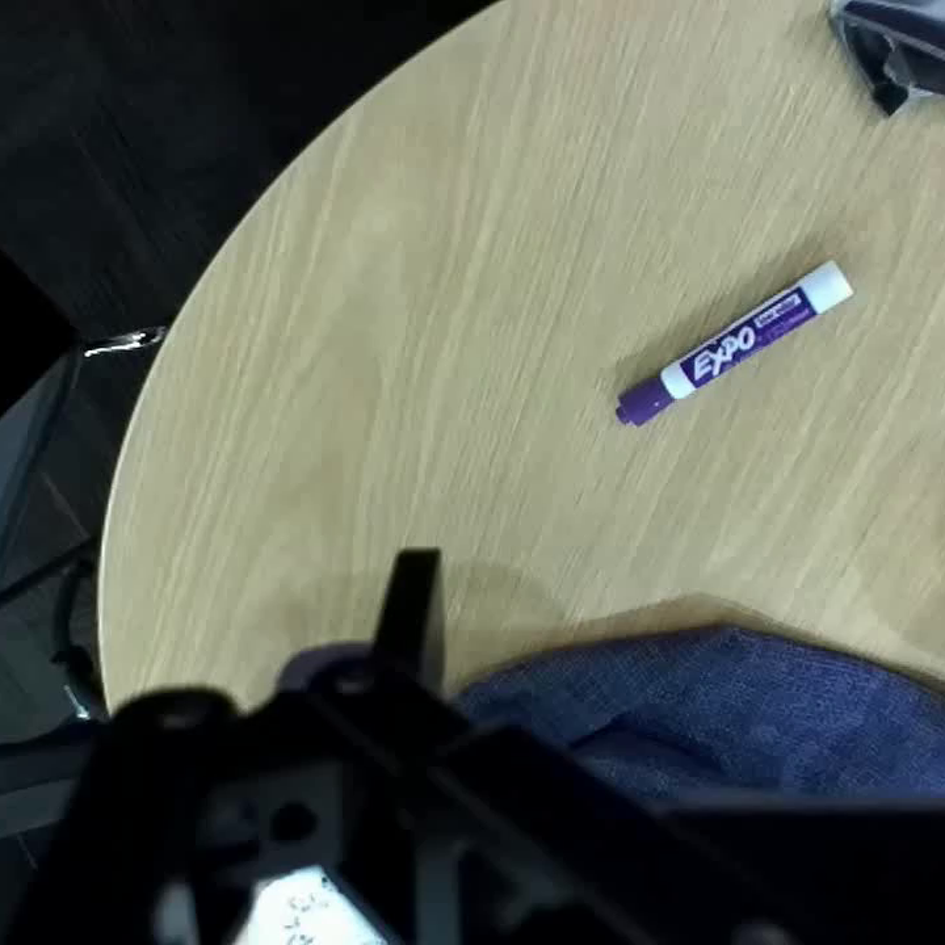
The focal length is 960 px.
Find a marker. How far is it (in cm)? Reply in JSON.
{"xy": [822, 290], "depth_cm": 42.1}
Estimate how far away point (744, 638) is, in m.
0.515
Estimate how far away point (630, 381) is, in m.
0.471
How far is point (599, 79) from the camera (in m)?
0.413
